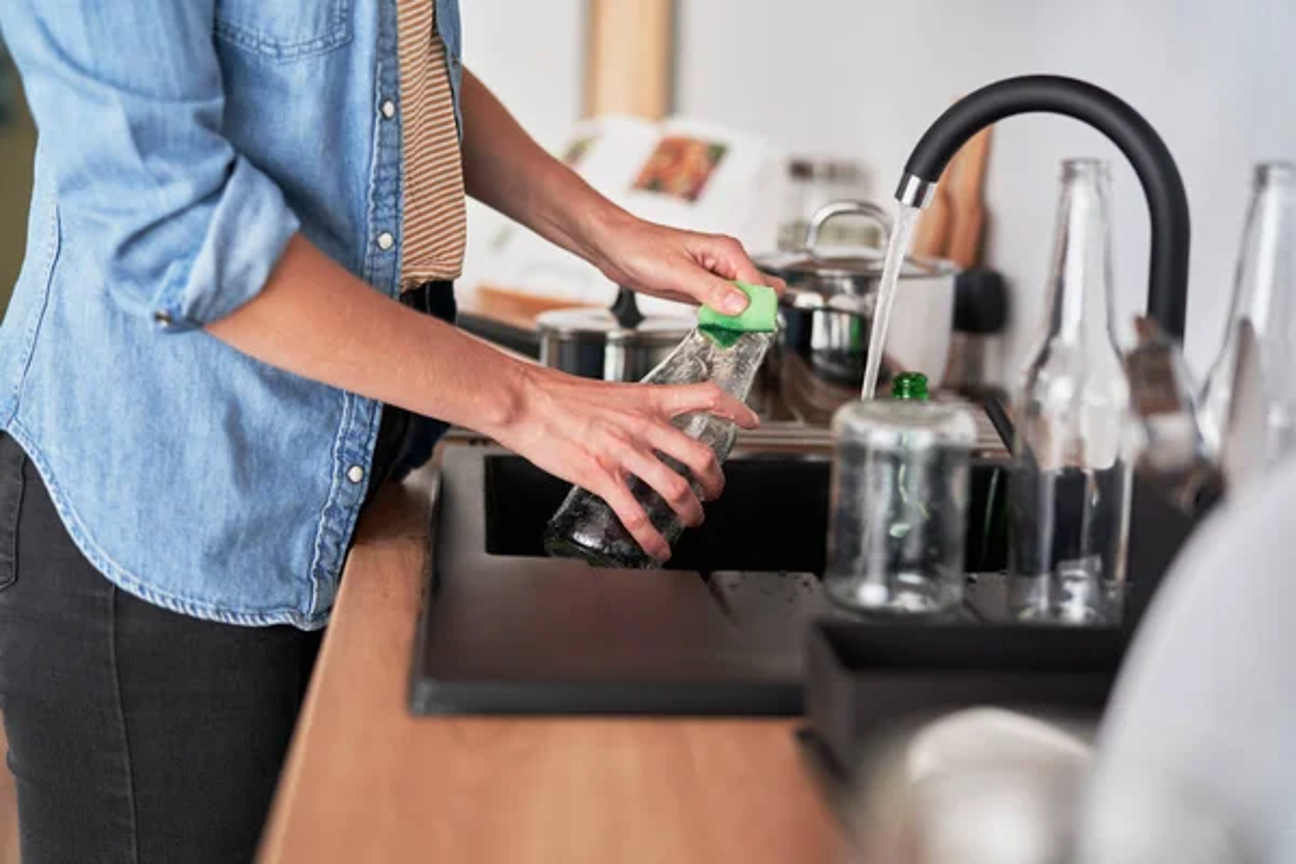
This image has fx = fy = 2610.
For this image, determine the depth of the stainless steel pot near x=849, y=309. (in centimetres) 220 cm
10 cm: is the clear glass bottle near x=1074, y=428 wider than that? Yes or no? no
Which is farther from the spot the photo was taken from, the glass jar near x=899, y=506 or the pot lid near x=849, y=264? the pot lid
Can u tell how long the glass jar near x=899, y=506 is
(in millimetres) 126 mm
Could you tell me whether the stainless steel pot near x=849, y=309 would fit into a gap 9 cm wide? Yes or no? no
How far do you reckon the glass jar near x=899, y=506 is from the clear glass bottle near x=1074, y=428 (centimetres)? 13 cm
